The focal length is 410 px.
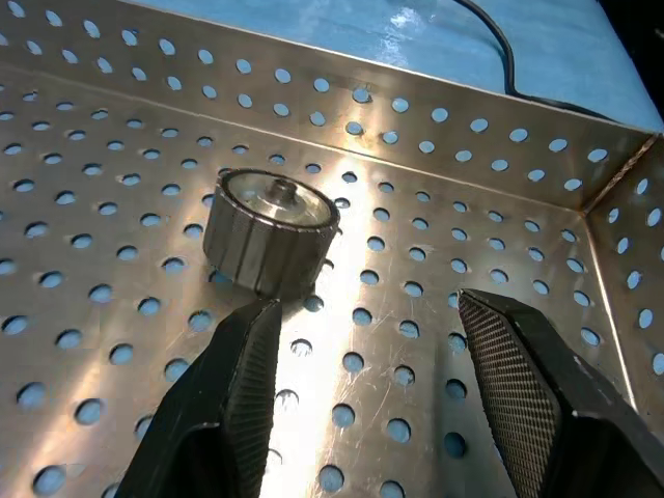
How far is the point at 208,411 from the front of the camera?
6.2cm

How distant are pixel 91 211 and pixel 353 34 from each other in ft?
0.624

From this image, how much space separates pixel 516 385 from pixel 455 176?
0.132 m

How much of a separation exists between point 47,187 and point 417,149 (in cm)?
15.3

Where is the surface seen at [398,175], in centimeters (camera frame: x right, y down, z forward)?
(3.0, -3.6, 18.7)

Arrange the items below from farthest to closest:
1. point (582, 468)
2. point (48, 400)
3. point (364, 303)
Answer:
point (364, 303)
point (48, 400)
point (582, 468)

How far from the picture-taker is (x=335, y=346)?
0.425 ft

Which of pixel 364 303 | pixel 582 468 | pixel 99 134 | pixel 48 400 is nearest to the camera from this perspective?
pixel 582 468

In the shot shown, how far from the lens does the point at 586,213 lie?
0.615 ft

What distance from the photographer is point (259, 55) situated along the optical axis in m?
0.169

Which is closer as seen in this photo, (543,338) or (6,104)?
(543,338)

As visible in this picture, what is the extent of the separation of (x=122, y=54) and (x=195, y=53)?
0.036 metres

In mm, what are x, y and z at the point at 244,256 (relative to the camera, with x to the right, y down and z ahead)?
(-26, 1, 121)

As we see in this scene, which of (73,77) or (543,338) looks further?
(73,77)

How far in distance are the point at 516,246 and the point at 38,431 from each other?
0.571ft

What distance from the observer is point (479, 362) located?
95mm

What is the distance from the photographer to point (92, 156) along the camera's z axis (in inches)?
6.66

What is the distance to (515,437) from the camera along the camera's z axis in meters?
0.075

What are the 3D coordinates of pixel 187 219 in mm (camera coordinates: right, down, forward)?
(-55, -13, 155)

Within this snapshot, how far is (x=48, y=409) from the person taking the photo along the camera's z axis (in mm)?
109

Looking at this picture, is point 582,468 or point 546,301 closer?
point 582,468

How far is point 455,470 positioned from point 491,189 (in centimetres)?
12.6

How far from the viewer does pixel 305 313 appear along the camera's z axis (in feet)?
0.443
